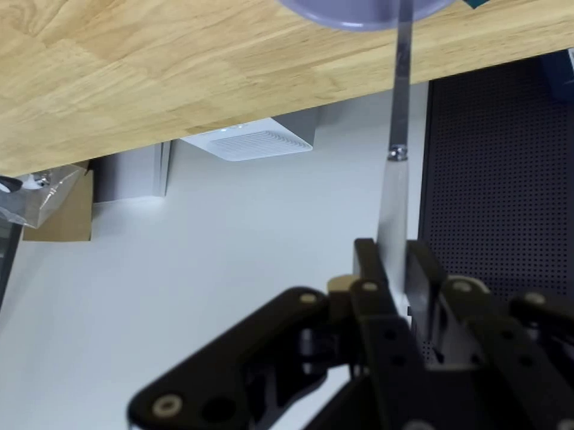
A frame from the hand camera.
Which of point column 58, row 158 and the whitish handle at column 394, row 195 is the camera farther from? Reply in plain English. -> Given point column 58, row 158 and the whitish handle at column 394, row 195, the farther one from the lens is point column 58, row 158.
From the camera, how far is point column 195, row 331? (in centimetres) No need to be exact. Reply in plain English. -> The distance from the camera to point column 195, row 331 is 141 centimeters.
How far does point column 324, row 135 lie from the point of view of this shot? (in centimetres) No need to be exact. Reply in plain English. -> From the lens, point column 324, row 135 is about 123 centimeters away.
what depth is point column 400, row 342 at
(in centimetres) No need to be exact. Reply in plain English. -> Point column 400, row 342 sits 9 centimeters from the camera.
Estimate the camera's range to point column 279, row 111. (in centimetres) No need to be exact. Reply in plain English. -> From the viewpoint of this photo, point column 279, row 111 is 56 centimeters away.
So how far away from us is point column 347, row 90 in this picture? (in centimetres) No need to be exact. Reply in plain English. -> Seen from the camera, point column 347, row 90 lies at a depth of 48 centimeters.
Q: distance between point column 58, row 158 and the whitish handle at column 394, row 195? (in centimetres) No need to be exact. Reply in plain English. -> The real-world distance between point column 58, row 158 and the whitish handle at column 394, row 195 is approximately 89 centimeters.
